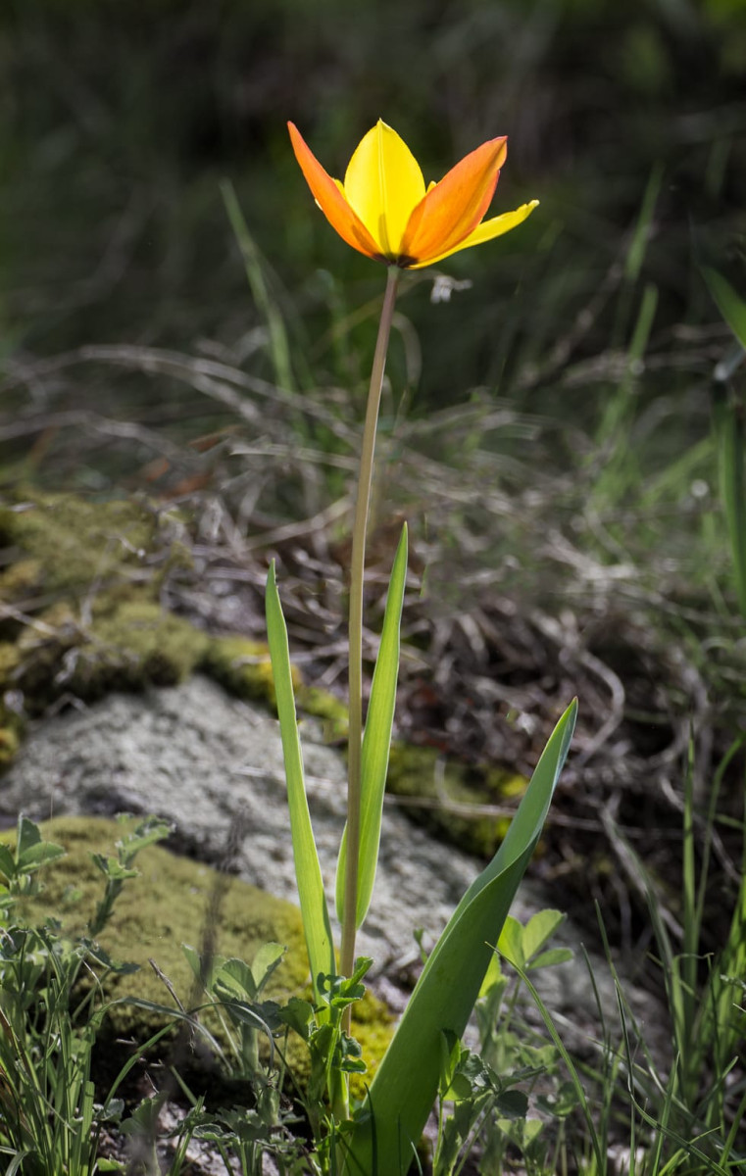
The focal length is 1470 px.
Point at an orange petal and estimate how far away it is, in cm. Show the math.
Location: (332, 199)
Edges: (287, 124), (376, 260)
Span in the image = sqrt((376 - 287)**2 + (260 - 124)**2) = 163 px
Actual span ~ 4.1 cm
Depth = focal length * actual span / span in the image = 1470 * 4.1 / 163 = 37.0 cm
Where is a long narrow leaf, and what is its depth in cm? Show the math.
Location: (297, 800)
Edges: (272, 563), (318, 998)
Span in the image = sqrt((318 - 272)**2 + (998 - 563)**2) = 437 px
Actual span ~ 11.9 cm
Depth = focal length * actual span / span in the image = 1470 * 11.9 / 437 = 40.0 cm
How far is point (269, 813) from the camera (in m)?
0.567
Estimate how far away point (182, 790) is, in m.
0.563
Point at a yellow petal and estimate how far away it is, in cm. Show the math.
Location: (383, 186)
Edges: (379, 119), (389, 257)
Span in the image = sqrt((389 - 379)**2 + (257 - 119)**2) = 138 px
Actual span ~ 3.6 cm
Depth = focal length * actual span / span in the image = 1470 * 3.6 / 138 = 38.3 cm
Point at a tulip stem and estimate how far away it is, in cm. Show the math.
Location: (353, 636)
Edges: (347, 1030), (394, 266)
Span in the image = sqrt((394 - 347)**2 + (1030 - 266)**2) = 765 px
Actual span ~ 20.3 cm
Depth = focal length * actual span / span in the image = 1470 * 20.3 / 765 = 39.0 cm
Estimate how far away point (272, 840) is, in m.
0.556
